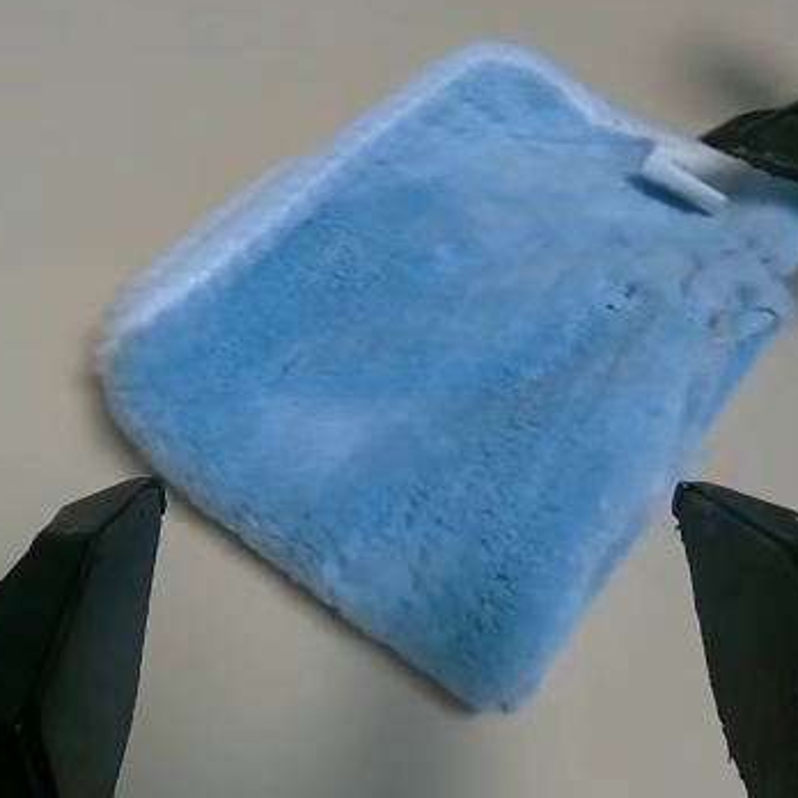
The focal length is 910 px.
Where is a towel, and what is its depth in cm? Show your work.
Position in the image: (434, 365)
Edge pixels: (253, 188), (676, 475)
Apparent size = √((676 - 253)² + (475 - 188)²) = 511 px
Physical size ≈ 12.1 cm
Distance from the camera = focal length × physical size / apparent size = 910 × 12.1 / 511 = 21.5 cm
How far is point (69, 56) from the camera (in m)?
0.254
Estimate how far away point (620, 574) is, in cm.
20.1
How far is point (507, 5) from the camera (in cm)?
32.5
